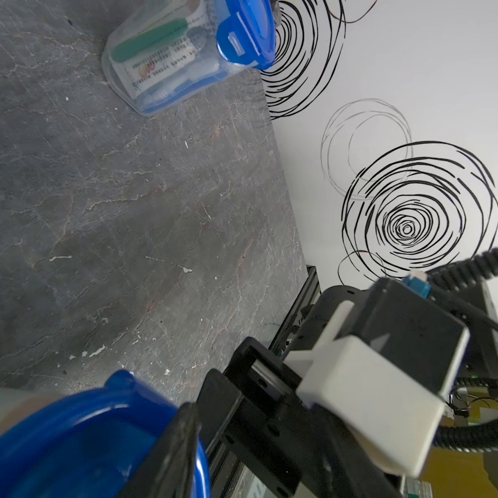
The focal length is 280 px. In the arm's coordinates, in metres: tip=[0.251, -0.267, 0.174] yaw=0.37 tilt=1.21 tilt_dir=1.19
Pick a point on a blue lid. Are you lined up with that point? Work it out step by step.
Blue lid: pixel (246, 32)
Spot straight below the gripper: (253, 409)
Offset right in the image ≈ 0.040 m, after correcting for the viewing angle (in raw pixels, the point is left of the landing spot)
Offset up in the image ≈ 0.226 m
Image right, in the arm's axes = (cos(yaw), sin(yaw)) = (cos(0.37), sin(0.37)) = (0.932, 0.362)
Image up, in the arm's axes = (-sin(yaw), cos(yaw)) = (-0.362, 0.932)
Move = offset right × image right + offset up × image up = 0.040 × (0.932, 0.362) + 0.226 × (-0.362, 0.932) = (-0.045, 0.225) m
Target = tip + move = (0.251, -0.267) + (-0.045, 0.225) = (0.206, -0.042) m
Length of the move = √((-0.045)² + 0.225²) = 0.229 m
Lined up (within 0.02 m)? 0.229 ≥ 0.02, so no
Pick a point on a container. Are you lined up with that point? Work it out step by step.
Container: pixel (182, 44)
Spot straight below the gripper: (253, 409)
Offset right in the image ≈ 0.030 m, after correcting for the viewing angle (in raw pixels, the point is left of the landing spot)
Offset up in the image ≈ 0.236 m
Image right, in the arm's axes = (cos(yaw), sin(yaw)) = (cos(0.37), sin(0.37)) = (0.932, 0.362)
Image up, in the arm's axes = (-sin(yaw), cos(yaw)) = (-0.362, 0.932)
Move = offset right × image right + offset up × image up = 0.030 × (0.932, 0.362) + 0.236 × (-0.362, 0.932) = (-0.057, 0.231) m
Target = tip + move = (0.251, -0.267) + (-0.057, 0.231) = (0.194, -0.036) m
Length of the move = √((-0.057)² + 0.231²) = 0.238 m
Lined up (within 0.02 m)? 0.238 ≥ 0.02, so no
